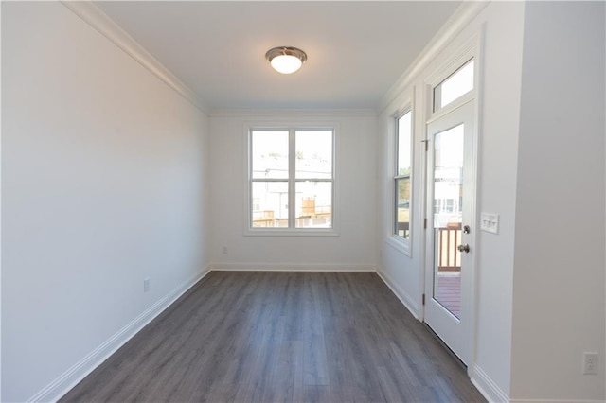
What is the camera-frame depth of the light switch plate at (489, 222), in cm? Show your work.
Edges: (489, 213), (490, 232)
Physical size parallel to the image plane ≈ 13.0 cm
Apparent size = √((490 − 489)² + (232 − 213)²) = 19 px
Focal length ≈ 270 px
Depth = focal length × physical size ÷ apparent size = 270 × 13.0 ÷ 19 = 184.7 cm
